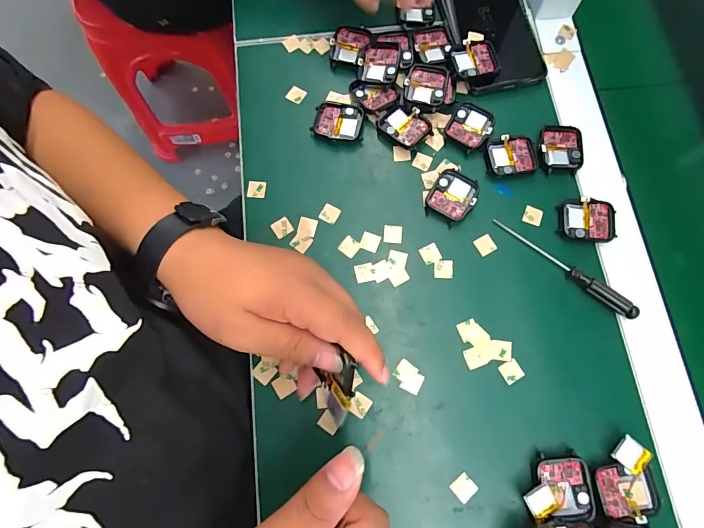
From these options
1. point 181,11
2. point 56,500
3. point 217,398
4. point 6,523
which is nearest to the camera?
point 6,523

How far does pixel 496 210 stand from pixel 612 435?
0.192 meters

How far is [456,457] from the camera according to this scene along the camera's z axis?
0.302 m

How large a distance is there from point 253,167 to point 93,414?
22.3 cm

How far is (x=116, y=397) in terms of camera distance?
0.246 metres

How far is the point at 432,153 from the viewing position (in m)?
0.366

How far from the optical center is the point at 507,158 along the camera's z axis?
0.351 meters

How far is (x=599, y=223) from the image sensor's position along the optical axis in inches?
12.98

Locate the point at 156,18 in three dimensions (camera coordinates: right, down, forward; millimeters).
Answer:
(-337, -429, 716)

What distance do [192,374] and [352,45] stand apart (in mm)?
324

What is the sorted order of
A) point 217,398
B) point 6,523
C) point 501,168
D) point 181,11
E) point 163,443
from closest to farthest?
point 6,523, point 163,443, point 217,398, point 501,168, point 181,11

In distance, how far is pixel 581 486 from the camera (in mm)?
283

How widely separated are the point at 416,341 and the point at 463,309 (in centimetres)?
4.7

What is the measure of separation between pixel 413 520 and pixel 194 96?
1271 mm

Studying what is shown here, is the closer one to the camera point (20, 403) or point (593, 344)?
point (20, 403)

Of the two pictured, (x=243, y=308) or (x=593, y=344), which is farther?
(x=593, y=344)

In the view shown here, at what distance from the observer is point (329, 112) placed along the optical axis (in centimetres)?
37.2

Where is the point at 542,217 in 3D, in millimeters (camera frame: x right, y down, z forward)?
(168, -41, 344)

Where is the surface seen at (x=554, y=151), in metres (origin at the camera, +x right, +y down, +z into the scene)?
(0.184, -0.102, 0.350)

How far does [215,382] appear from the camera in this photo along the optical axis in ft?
0.993

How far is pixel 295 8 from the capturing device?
45.2 cm

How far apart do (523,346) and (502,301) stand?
1.53 inches

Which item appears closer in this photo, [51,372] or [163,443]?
[51,372]
